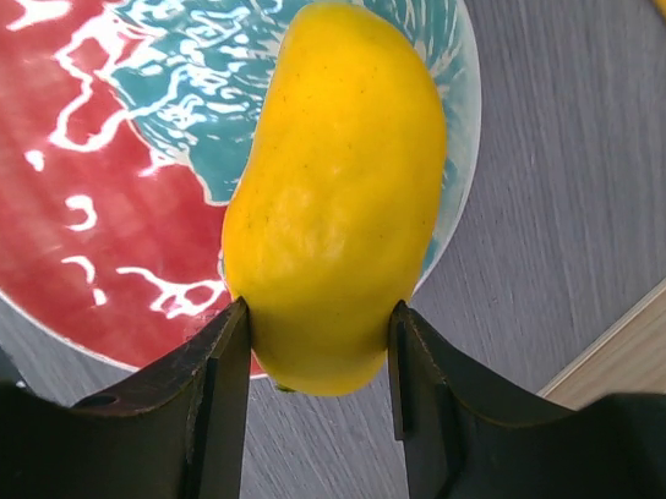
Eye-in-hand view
Say which is more distant from the camera: the spot at x=653, y=110 or the mango seen at x=334, y=174.

the spot at x=653, y=110

Can you tell how far the plate seen at x=53, y=125 is from the camera? A rough figure will do. Write numbers in words.

one hundred eighty-eight millimetres

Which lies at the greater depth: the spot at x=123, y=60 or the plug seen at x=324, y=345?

plug not visible

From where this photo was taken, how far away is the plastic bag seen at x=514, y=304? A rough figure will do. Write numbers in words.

plastic bag not visible

How far off is the spot at x=370, y=248 from whoever took this picture? A rough figure will do. Write numbers in words.

one hundred twenty-eight millimetres

Quick one: the spot at x=436, y=390 nearer the lens than the spot at x=364, y=448? Write 1 for yes and 0 for no.

1

